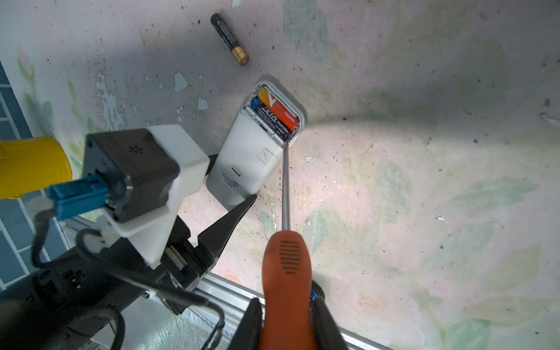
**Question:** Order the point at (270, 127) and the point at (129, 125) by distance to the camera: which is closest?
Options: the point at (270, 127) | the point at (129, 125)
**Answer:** the point at (270, 127)

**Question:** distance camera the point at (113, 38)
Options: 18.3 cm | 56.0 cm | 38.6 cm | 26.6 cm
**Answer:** 26.6 cm

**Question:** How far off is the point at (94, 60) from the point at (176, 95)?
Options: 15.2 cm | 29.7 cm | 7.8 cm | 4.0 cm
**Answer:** 15.2 cm

